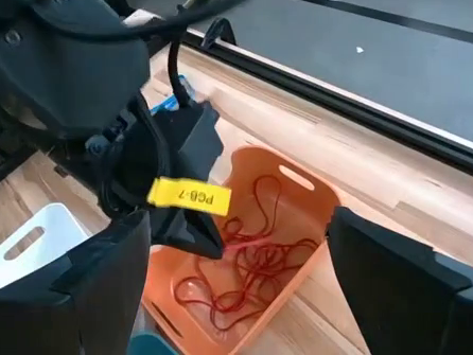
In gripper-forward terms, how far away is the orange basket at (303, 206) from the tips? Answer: 264mm.
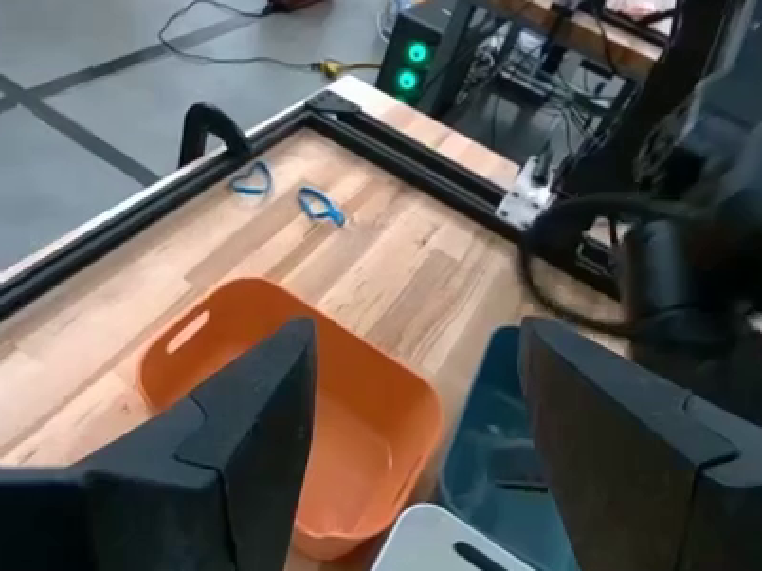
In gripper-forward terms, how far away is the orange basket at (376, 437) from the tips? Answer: 334mm.
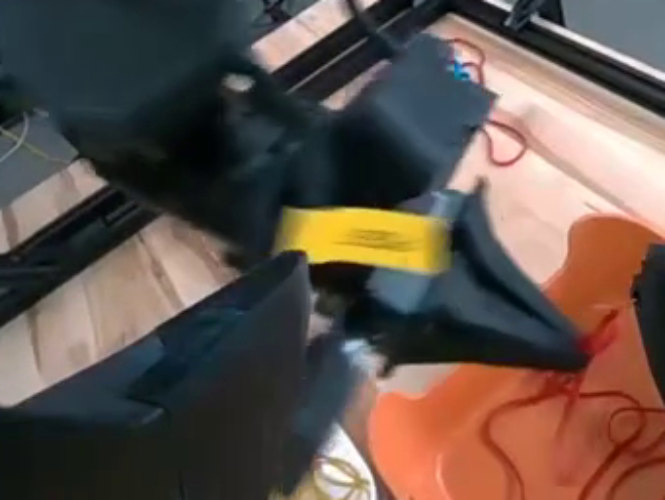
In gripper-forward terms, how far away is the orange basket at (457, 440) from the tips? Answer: 217mm.
